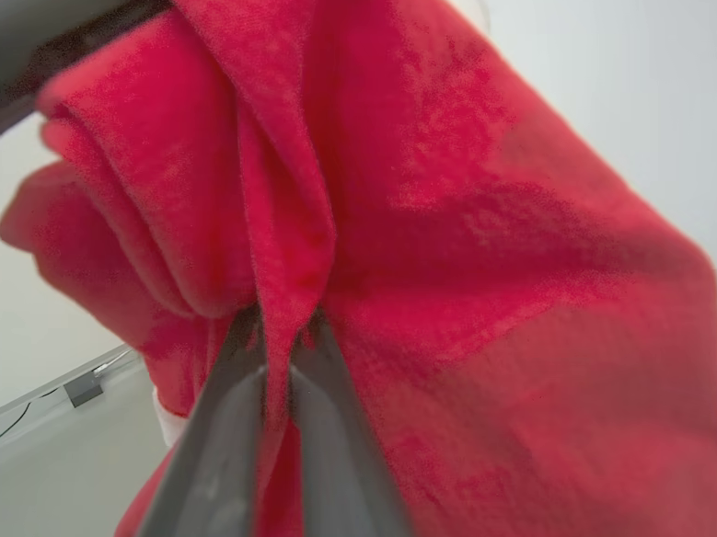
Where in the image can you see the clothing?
(445, 239)

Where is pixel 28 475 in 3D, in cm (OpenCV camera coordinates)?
(-49.0, 31.0, 58.7)

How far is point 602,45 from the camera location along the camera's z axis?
47.0cm

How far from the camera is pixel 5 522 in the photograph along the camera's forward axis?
1.702ft

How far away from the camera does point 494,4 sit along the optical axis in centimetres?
51.7

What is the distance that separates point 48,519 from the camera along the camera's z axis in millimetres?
538

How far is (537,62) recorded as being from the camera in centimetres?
51.4

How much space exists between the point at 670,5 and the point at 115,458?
911mm

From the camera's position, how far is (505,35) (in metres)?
0.525

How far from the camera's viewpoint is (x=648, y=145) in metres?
0.478

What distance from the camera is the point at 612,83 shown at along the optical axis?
0.477 meters

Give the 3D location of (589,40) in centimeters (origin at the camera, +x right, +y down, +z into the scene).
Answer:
(22.9, -22.7, 47.6)
